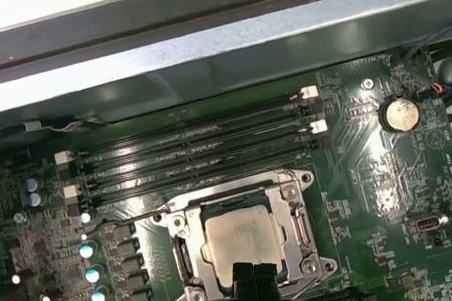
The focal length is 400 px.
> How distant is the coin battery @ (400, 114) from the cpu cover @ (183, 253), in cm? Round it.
~16 centimeters
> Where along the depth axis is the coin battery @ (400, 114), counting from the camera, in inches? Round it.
Somewhere near 9 inches.
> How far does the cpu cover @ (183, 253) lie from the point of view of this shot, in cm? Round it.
Maybe 24 centimeters.
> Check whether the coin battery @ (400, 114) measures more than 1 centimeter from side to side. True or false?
True
